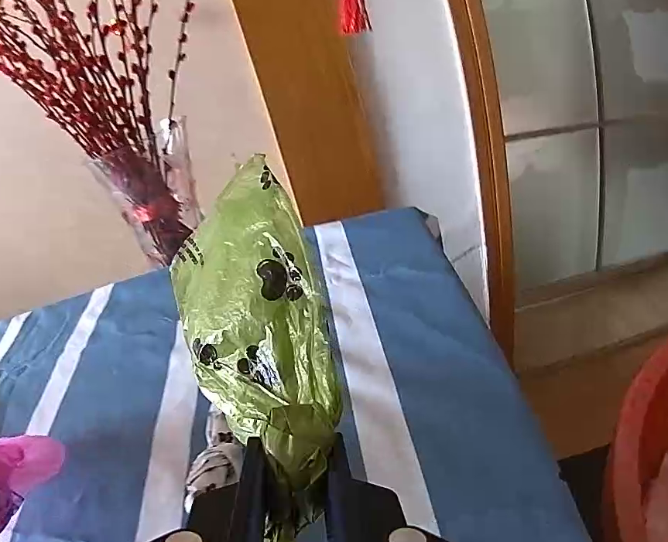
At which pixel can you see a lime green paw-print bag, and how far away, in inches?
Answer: (258,308), 5.1 in
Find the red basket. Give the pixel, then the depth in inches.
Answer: (638,448), 8.2 in
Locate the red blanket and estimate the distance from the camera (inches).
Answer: There isn't a red blanket in this view.
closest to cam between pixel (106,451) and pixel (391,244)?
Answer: That would be pixel (106,451).
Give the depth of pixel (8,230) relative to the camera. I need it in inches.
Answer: Approximately 33.1 in.
